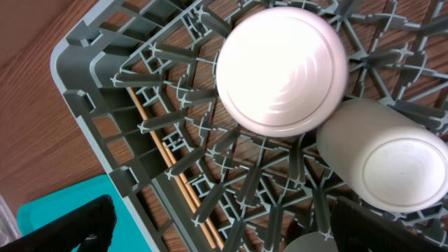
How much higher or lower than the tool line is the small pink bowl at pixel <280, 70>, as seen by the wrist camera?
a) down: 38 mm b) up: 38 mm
b
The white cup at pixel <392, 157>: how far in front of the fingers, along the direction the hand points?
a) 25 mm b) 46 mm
b
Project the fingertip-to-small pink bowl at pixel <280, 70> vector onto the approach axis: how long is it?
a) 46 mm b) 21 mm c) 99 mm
c
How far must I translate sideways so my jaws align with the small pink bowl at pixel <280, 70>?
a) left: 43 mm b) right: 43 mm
b
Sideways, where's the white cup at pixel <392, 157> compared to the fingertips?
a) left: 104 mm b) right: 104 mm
b
